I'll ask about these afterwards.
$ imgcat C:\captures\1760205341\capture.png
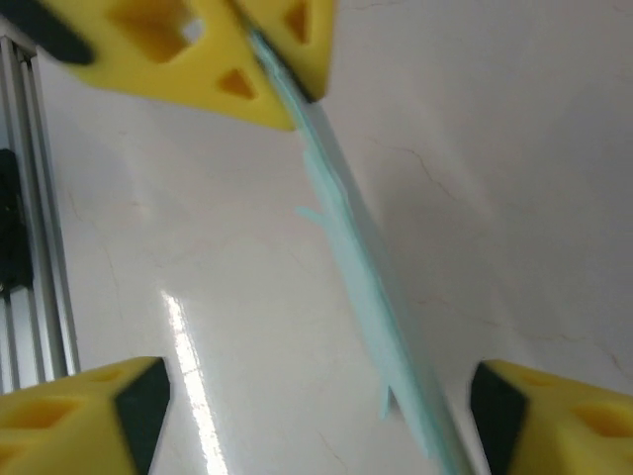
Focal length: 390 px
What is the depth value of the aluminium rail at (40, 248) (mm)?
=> 453
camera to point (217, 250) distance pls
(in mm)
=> 415
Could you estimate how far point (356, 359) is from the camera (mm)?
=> 356
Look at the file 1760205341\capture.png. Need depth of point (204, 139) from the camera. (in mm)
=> 462
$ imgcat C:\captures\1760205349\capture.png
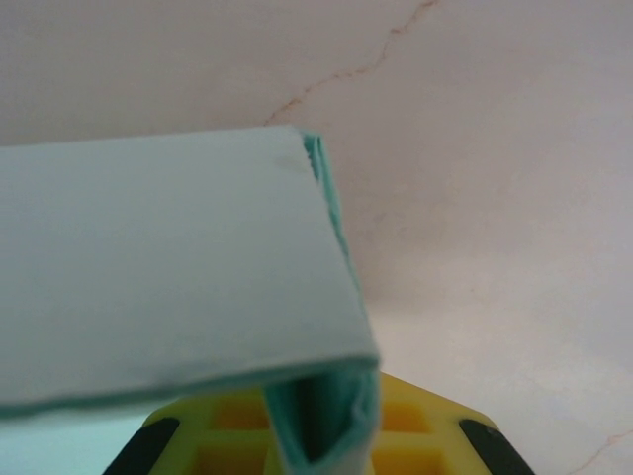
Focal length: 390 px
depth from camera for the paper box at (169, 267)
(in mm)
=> 67
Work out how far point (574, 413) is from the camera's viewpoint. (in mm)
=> 139
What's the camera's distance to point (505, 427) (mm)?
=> 134
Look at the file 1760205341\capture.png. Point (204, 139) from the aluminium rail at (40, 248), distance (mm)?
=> 231
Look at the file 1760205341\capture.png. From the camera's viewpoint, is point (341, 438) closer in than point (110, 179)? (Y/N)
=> Y
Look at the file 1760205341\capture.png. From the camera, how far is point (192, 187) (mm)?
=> 444
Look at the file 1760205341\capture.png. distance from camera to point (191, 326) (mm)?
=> 394
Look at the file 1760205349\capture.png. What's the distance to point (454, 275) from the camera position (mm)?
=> 117
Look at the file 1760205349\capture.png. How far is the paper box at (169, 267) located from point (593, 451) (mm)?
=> 170
